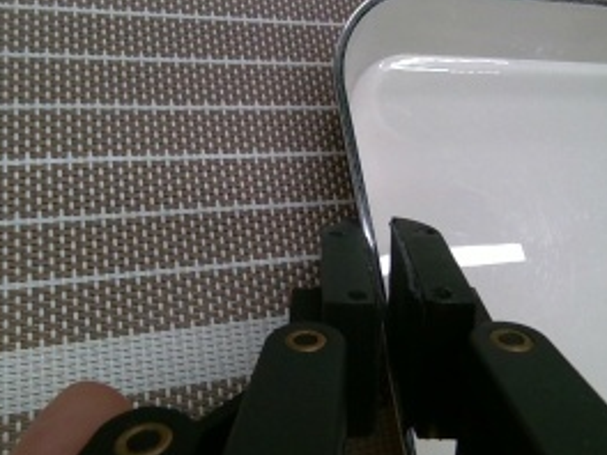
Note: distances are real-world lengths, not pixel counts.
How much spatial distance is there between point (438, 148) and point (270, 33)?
5.3 centimetres

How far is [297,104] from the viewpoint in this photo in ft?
0.417

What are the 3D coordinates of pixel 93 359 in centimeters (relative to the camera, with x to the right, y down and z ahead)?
(-4.0, 2.5, 9.7)

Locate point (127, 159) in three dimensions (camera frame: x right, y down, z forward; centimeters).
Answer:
(-3.8, -1.5, 11.1)

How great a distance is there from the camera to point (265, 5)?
0.440 feet

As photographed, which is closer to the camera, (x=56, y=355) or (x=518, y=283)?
(x=56, y=355)

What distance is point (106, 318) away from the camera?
0.100m

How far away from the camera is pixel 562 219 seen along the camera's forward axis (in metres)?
0.134

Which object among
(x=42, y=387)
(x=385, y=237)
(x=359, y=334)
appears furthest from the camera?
(x=385, y=237)

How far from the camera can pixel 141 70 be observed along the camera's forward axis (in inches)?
4.68

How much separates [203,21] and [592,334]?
127mm

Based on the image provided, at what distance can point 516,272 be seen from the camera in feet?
0.401

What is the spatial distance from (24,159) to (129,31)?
4.0 cm

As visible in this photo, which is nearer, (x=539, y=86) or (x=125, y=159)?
(x=125, y=159)

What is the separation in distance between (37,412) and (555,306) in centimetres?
11.7

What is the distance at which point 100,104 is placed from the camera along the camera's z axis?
11.3 cm

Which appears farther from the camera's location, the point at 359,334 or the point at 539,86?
the point at 539,86

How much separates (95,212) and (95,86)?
1.19 inches

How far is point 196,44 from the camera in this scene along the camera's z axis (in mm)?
125

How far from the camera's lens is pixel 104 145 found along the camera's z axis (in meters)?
0.111

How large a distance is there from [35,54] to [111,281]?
0.179 ft

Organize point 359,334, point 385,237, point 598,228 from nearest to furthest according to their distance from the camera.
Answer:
point 359,334 → point 385,237 → point 598,228

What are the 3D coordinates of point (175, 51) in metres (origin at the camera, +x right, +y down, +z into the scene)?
(-0.031, -0.043, 0.123)
